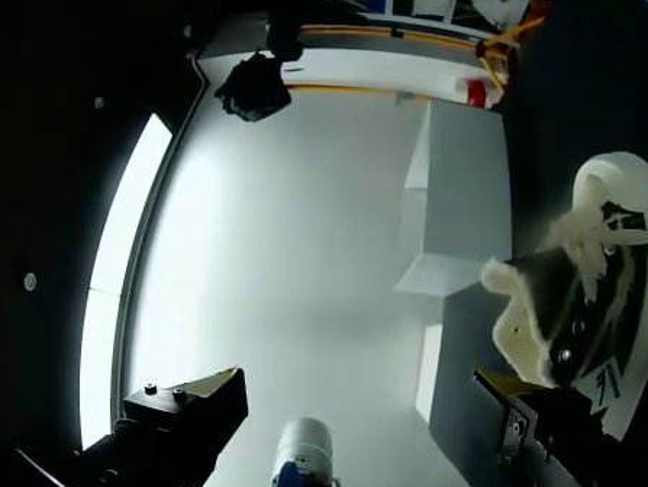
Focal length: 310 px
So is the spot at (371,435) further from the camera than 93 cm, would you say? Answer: Yes
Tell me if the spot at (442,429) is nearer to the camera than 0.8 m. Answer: Yes
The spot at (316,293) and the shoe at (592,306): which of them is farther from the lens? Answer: The spot at (316,293) is the more distant one.
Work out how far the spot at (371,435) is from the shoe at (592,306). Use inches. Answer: About 65.0 in apart.
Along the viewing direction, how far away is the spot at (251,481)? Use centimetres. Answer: About 138.8 cm from the camera.
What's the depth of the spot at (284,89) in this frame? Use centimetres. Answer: It's about 138.5 cm away.
